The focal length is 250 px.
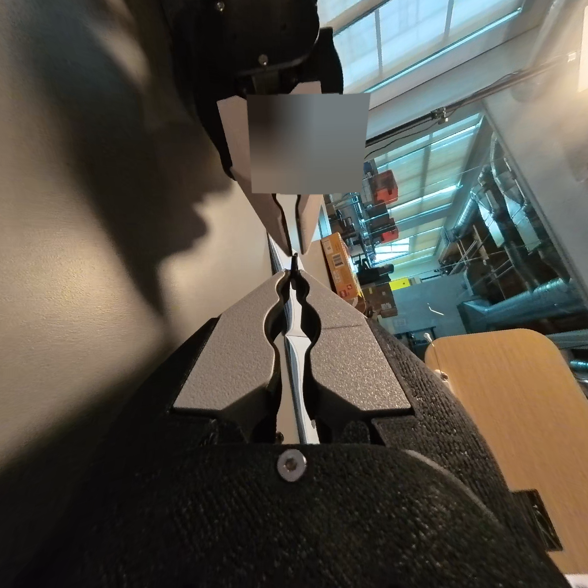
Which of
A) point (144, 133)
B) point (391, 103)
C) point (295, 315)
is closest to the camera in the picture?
point (144, 133)

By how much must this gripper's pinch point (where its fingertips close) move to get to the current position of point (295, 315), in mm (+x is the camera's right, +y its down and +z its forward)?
(2, 38, 125)

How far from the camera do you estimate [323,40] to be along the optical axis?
151 millimetres

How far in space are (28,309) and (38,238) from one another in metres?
0.027

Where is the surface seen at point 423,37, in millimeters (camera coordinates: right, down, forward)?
(1368, -2714, 2614)

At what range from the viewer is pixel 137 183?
5.42 inches

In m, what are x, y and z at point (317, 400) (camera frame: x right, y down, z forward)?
(0.007, 0.031, 0.072)

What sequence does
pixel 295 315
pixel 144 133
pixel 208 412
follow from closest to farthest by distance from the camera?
pixel 208 412
pixel 144 133
pixel 295 315

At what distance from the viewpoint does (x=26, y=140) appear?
0.094 m

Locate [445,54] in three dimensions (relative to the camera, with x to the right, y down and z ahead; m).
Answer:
(1.652, -2.622, 2.696)

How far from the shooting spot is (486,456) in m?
0.055

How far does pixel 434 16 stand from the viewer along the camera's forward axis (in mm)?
2457

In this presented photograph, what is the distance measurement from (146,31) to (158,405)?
0.852 ft

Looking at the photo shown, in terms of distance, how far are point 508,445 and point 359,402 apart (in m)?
0.533

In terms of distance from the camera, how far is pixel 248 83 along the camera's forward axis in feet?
0.517

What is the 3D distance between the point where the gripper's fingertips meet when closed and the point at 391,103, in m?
3.930

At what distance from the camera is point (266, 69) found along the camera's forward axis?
152 mm

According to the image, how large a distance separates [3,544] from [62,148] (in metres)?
0.137

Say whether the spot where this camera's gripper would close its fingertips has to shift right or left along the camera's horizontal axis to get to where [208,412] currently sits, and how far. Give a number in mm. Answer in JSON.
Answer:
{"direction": "left", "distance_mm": 22}

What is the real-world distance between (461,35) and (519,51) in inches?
23.89

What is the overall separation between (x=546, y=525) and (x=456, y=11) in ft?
13.012

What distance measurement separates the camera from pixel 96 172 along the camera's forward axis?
4.62 inches

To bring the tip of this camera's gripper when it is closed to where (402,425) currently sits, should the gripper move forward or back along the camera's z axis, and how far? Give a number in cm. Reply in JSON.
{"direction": "back", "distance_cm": 9.2}

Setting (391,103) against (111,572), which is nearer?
(111,572)

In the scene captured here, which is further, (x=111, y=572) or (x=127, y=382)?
(x=127, y=382)

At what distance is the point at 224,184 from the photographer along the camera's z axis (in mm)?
229

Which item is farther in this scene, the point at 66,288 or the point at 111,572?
the point at 66,288
